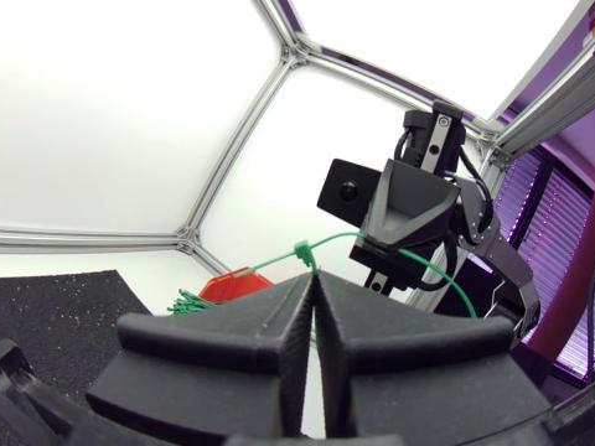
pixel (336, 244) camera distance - 79.7 cm.
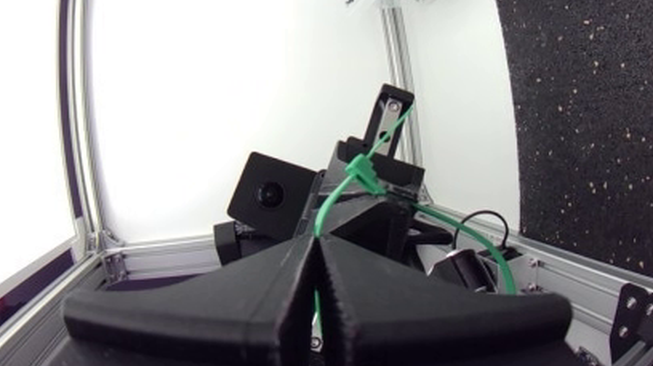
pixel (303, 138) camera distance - 81.0 cm.
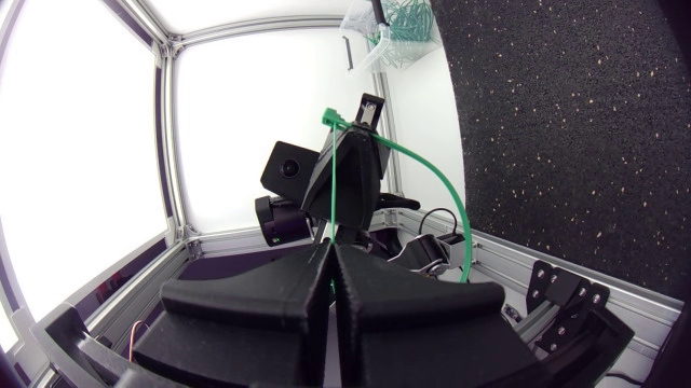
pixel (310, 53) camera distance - 77.7 cm.
